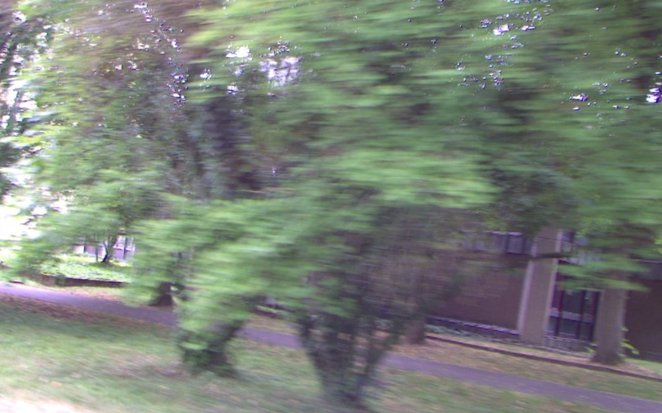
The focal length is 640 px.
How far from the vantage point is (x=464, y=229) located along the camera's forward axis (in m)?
4.37

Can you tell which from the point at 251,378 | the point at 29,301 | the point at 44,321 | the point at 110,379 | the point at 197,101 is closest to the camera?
the point at 197,101

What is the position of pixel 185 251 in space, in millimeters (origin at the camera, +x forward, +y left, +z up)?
(4604, 1051, -313)

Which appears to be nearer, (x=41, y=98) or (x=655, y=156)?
(x=655, y=156)

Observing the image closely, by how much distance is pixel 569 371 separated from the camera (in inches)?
598

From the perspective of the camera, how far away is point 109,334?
11.8 meters

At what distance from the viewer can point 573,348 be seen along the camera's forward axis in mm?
22413

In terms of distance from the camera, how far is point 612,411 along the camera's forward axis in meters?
9.95

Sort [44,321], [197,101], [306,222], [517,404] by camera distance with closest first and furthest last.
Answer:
[197,101]
[306,222]
[517,404]
[44,321]

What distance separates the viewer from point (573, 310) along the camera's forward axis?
2387 cm

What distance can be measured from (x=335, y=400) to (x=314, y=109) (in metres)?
4.49

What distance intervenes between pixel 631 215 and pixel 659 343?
2143cm

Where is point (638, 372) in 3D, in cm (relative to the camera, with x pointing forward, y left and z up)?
(1596, -757, -395)

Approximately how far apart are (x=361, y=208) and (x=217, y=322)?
1389 millimetres

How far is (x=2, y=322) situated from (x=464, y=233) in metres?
10.4

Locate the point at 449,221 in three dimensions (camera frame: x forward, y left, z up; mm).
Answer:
(4374, -783, -101)

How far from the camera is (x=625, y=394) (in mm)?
13148

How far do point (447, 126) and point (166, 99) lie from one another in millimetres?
2127

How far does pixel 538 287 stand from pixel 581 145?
1792 centimetres

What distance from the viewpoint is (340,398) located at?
7.27 m

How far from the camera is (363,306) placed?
7092mm

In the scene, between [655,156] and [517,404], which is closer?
[655,156]

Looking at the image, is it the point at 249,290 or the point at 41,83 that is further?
the point at 41,83
